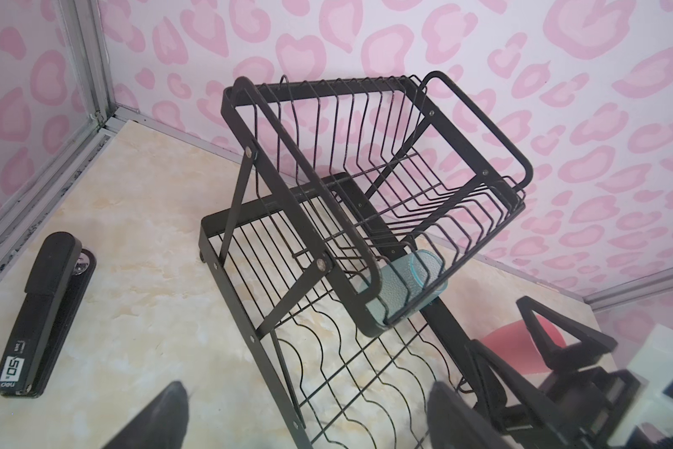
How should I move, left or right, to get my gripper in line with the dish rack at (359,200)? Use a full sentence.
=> In this image, the dish rack at (359,200) sits on the gripper's right.
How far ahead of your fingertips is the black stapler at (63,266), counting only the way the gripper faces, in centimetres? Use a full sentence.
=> The remaining forward travel before the fingers are even with the black stapler at (63,266) is 18.9 cm.
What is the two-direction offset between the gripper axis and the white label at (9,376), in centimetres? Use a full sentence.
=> To line the gripper up with the white label at (9,376) in its own frame, it should move 26.5 cm to the left and 13.3 cm down.
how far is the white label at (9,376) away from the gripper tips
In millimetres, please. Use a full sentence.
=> The straight-line distance between the gripper tips and the white label at (9,376) is 319 mm.
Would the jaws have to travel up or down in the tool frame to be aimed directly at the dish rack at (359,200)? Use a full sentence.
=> In the gripper's own frame, pointing straight at the dish rack at (359,200) requires the gripper to move down.
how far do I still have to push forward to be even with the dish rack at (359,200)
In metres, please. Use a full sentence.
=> Depth-wise, along the approach, the dish rack at (359,200) lies in front of the fingers by 0.419 m.
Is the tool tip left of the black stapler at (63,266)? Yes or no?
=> No
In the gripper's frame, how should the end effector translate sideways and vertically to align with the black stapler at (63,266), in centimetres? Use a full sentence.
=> The in-plane displacement from the gripper axis to the black stapler at (63,266) amounts to 24.5 cm to the left and 6.9 cm down.
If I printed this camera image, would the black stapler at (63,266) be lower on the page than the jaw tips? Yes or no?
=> No.
